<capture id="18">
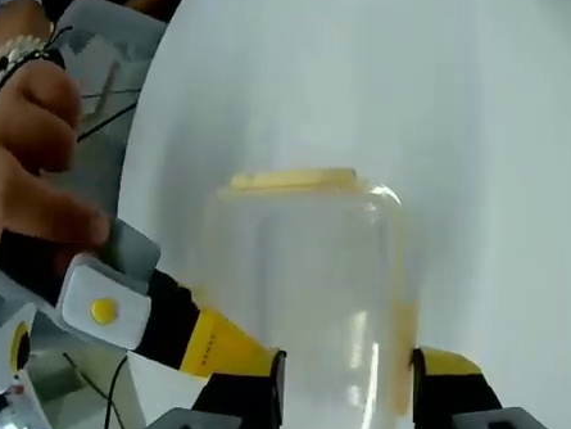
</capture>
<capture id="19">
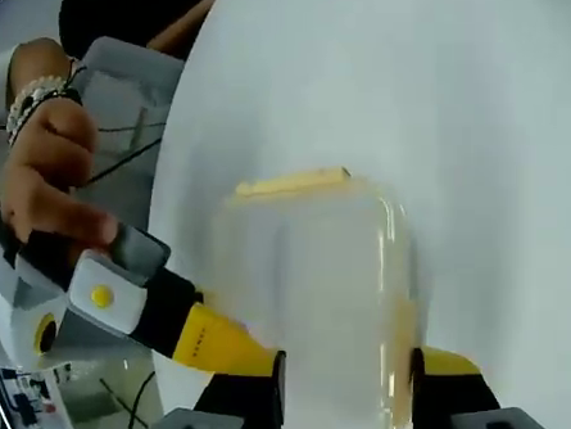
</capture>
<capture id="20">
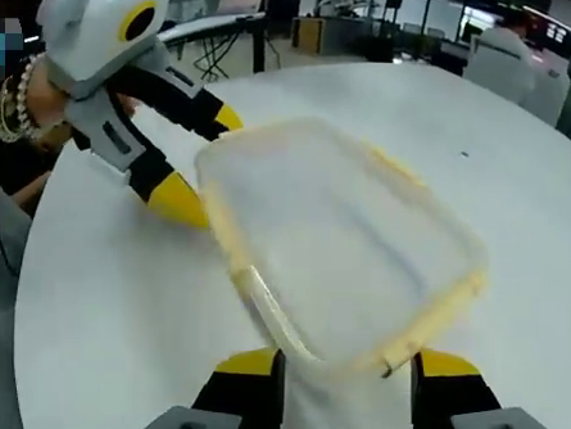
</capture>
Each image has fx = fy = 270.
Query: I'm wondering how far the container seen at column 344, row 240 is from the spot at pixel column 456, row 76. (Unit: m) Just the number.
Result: 0.955
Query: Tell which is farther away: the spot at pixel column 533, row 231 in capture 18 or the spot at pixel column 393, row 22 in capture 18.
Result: spot at pixel column 393, row 22 in capture 18
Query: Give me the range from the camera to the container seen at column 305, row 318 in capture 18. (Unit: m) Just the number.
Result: 0.194
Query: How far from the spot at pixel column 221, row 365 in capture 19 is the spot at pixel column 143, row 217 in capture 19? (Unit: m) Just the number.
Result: 0.312
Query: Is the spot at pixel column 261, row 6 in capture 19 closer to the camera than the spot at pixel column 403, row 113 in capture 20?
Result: yes
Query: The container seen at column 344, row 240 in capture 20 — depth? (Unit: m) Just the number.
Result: 0.176
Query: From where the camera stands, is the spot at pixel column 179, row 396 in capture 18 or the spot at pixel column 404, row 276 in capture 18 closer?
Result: spot at pixel column 404, row 276 in capture 18
